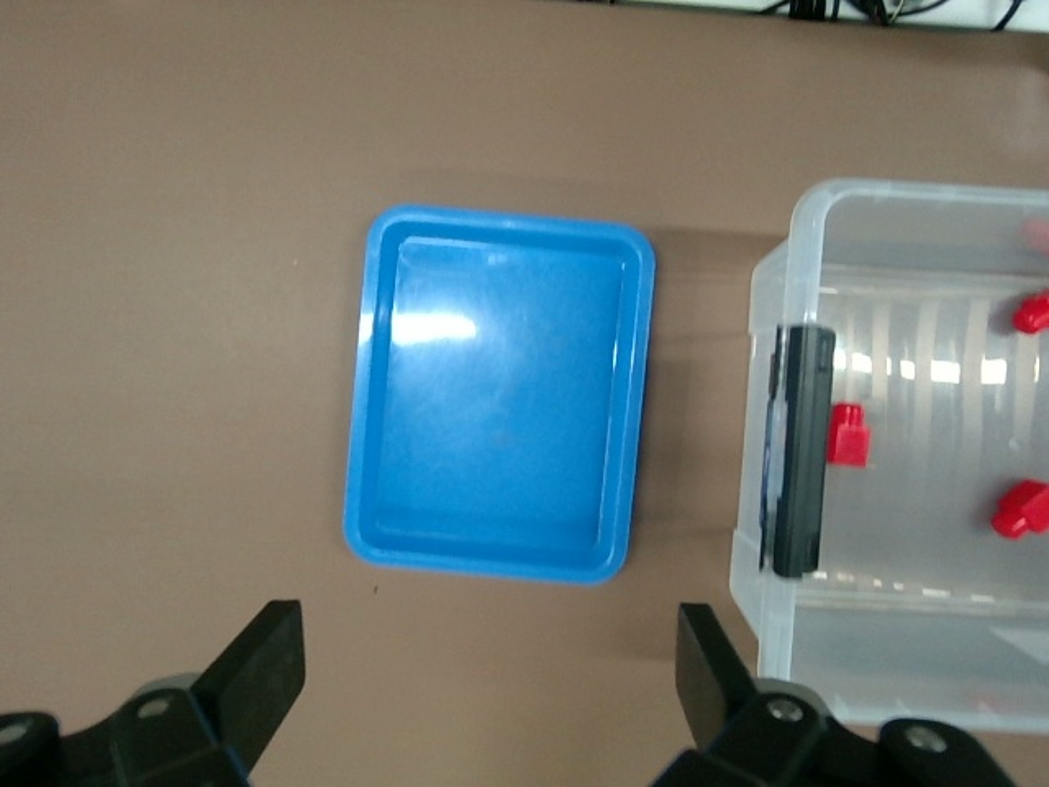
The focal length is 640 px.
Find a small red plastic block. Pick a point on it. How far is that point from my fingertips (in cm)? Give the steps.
Where the fingertips would meet: pixel (489, 640), depth ≈ 16.4 cm
Small red plastic block: pixel (846, 438), depth ≈ 57.7 cm
Ahead = object depth − fingertip depth = 57.7 − 16.4 = 41.3 cm
Right of the fingertips ≈ 29.9 cm
Down from the fingertips ≈ -2.8 cm
Total distance = √(ahead² + right² + down²) = √(41.3² + 29.9² + (-2.8)²) = 51.1 cm
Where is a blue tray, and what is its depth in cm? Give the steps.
Pixel: (504, 340)
Edge pixels: (481, 572), (514, 215)
Size in pixels = √((514 − 481)² + (572 − 215)²) = 359 px
True size ≈ 32.8 cm
Distance from the camera = focal length × true size ÷ size in pixels = 640 × 32.8 ÷ 359 = 58.5 cm
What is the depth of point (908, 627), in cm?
58.7
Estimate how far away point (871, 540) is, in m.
0.616
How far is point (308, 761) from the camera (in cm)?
62.3
